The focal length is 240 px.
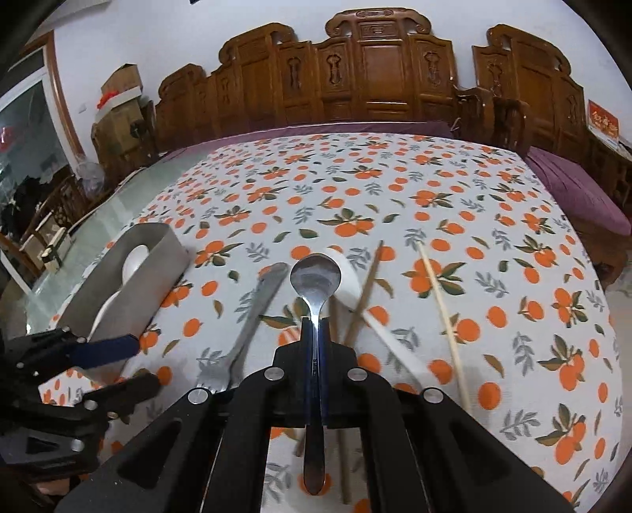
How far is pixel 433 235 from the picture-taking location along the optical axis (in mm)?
241

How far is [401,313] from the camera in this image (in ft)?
0.607

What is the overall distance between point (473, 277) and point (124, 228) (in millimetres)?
621

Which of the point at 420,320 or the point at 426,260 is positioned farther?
the point at 426,260

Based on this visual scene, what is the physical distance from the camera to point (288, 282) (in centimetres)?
22.9

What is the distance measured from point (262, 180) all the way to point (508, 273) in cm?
39.2

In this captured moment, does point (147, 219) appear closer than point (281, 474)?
No

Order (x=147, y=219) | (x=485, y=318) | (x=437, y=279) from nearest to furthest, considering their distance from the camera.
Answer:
1. (x=485, y=318)
2. (x=437, y=279)
3. (x=147, y=219)

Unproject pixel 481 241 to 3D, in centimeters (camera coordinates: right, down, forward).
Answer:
(18.4, -2.8, 22.2)

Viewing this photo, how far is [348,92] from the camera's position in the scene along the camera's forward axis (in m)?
0.960

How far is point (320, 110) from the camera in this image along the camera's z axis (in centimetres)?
105.5

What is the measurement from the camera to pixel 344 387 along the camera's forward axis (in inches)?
2.96

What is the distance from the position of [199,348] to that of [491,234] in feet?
1.078

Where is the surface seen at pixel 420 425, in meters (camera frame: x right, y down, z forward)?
(0.034, 0.051, 0.060)

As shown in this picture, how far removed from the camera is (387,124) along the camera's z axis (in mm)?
905

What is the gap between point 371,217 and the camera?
0.279 m

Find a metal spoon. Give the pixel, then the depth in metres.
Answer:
(314, 284), 0.135 metres
